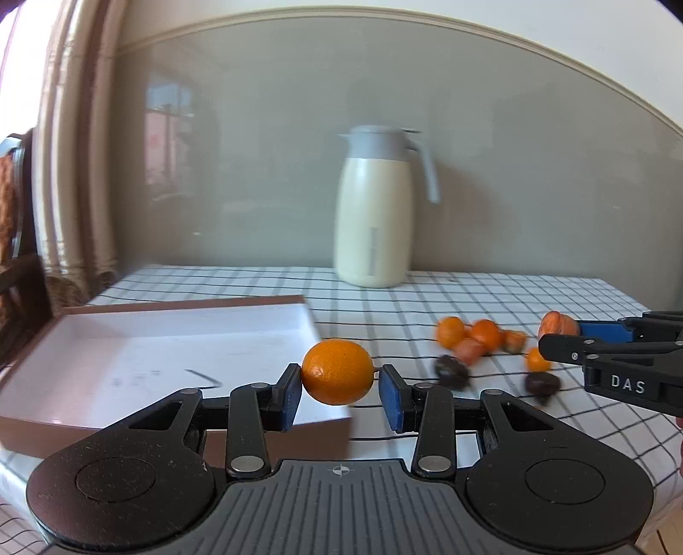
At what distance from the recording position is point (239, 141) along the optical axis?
0.573 m

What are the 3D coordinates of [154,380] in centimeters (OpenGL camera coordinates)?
(-19.0, -8.7, -27.7)

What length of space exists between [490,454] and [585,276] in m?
0.878

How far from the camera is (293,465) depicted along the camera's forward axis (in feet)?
0.197

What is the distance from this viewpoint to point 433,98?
0.542 meters

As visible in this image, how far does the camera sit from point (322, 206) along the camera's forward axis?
62.3 cm

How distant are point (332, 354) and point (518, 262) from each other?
67.7 cm

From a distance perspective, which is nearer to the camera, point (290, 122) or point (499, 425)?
point (499, 425)

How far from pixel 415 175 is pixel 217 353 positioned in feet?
1.608

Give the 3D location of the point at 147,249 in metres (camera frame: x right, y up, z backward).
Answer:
(-0.453, 0.107, -0.644)

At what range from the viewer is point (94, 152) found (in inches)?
18.90

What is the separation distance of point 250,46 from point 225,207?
14.26 inches

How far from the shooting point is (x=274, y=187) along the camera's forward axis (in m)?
0.608

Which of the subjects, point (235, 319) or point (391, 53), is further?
point (391, 53)

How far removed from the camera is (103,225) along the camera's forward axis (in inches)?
21.73

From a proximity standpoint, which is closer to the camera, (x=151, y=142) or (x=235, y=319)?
(x=235, y=319)

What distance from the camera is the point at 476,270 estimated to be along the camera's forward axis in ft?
2.198

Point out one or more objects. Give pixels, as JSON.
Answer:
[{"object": "brown box", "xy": [53, 437]}]
